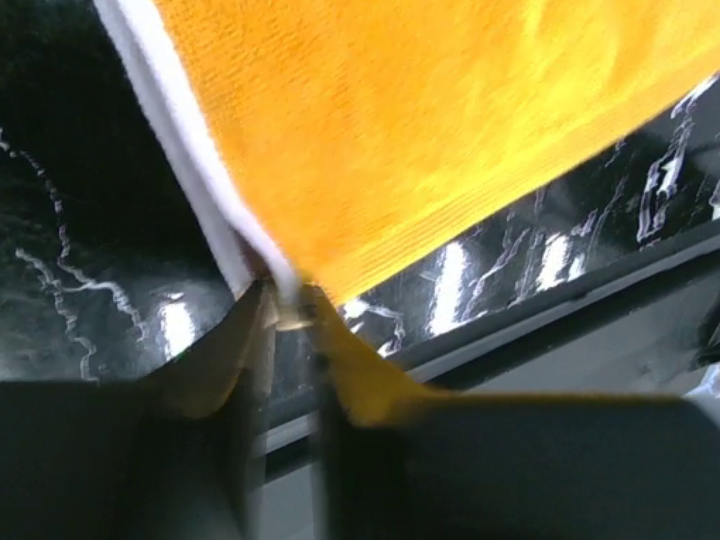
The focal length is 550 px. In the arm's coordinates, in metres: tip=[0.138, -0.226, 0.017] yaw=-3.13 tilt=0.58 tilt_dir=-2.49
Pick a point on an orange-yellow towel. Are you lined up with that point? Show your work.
Orange-yellow towel: at (405, 54)
Going straight down, the gripper lands at: (285, 301)
Gap right in the picture: about 0.032 m
Gap up in the picture: about 0.062 m
Picture right, in the arm's axes = (cos(yaw), sin(yaw)) = (cos(-3.13), sin(-3.13)) = (-1.000, -0.012)
Picture up, in the arm's axes = (-sin(yaw), cos(yaw)) = (0.012, -1.000)
Move = gap right * picture right + gap up * picture up = 0.032 * (-1.000, -0.012) + 0.062 * (0.012, -1.000) = (-0.031, -0.062) m
New position = tip + move = (0.138, -0.226) + (-0.031, -0.062) = (0.107, -0.288) m
Length of the move = sqrt((-0.031)^2 + (-0.062)^2) = 0.069 m
Lined up (within 0.02 m)? 0.069 >= 0.02, so no
